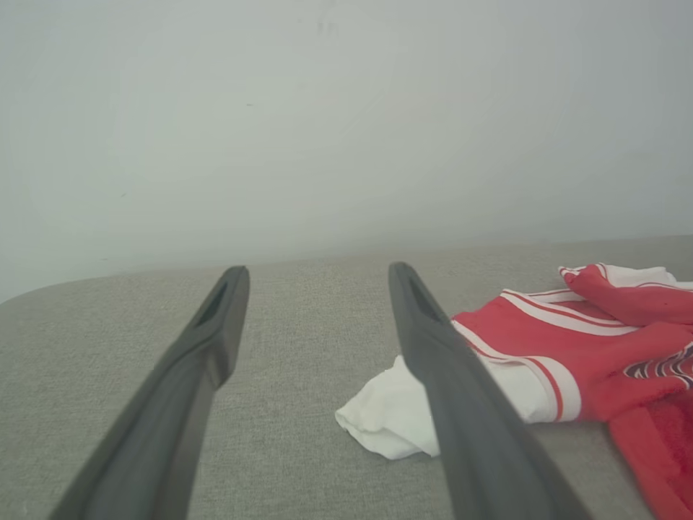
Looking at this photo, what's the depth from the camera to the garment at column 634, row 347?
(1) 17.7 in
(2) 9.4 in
2

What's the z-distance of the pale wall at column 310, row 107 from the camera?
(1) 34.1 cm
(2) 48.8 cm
2

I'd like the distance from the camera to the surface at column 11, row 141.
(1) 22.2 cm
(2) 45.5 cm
2

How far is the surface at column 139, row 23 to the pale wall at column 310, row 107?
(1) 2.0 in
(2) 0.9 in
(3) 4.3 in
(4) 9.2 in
4

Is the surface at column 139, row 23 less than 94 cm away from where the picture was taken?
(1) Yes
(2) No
1

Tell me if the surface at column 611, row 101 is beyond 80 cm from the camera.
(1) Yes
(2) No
2

